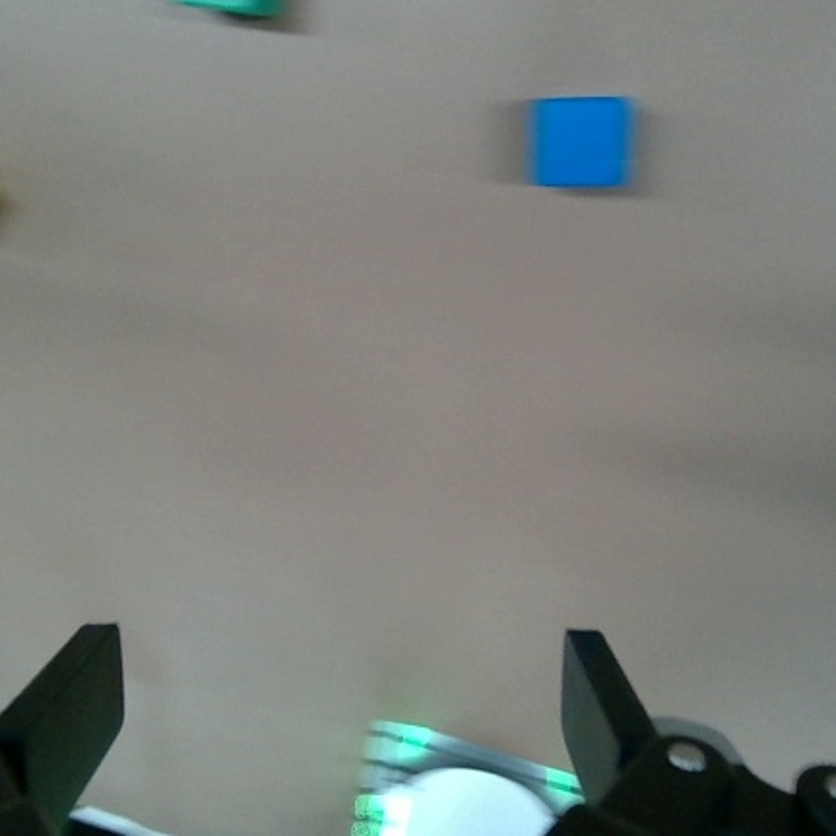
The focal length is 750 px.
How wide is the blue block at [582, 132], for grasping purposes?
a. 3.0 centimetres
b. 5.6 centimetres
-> b.
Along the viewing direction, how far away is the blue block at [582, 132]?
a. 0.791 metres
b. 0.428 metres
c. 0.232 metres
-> b.
